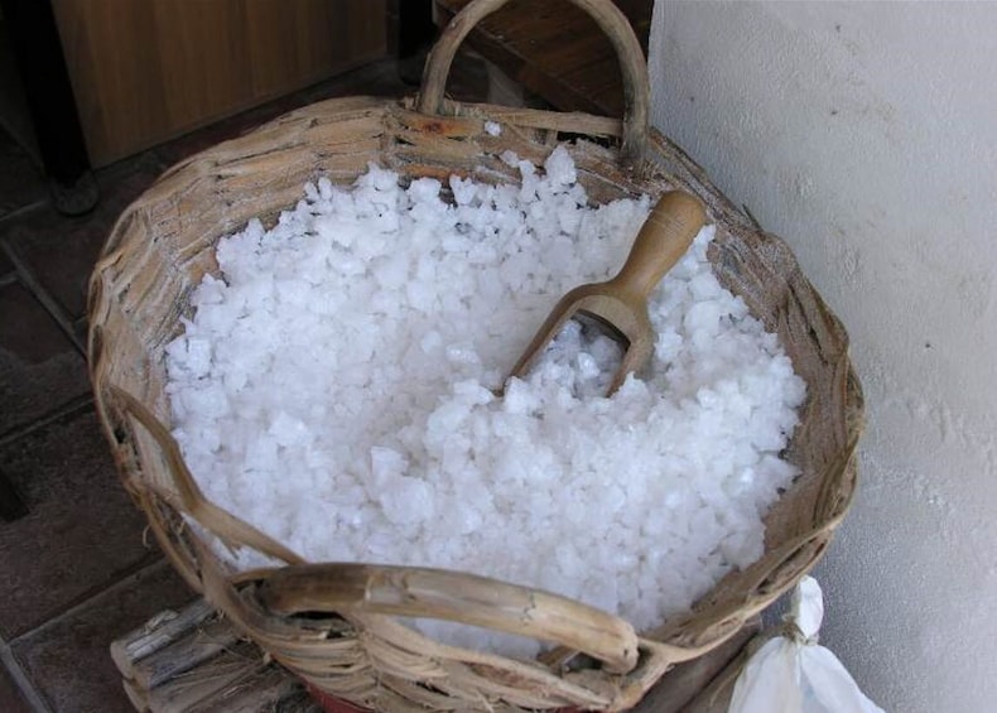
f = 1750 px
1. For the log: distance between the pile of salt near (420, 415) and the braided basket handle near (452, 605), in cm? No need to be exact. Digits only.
28
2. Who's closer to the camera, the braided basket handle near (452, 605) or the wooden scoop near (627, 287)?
braided basket handle
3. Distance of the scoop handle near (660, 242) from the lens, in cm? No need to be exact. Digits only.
118
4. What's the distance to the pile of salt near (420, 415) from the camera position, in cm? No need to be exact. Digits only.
118
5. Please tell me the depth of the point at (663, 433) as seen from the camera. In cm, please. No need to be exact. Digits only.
113
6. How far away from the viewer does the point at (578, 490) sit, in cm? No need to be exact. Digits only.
112
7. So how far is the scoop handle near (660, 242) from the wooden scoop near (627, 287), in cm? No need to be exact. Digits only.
4
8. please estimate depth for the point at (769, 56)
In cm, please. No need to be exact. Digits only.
120
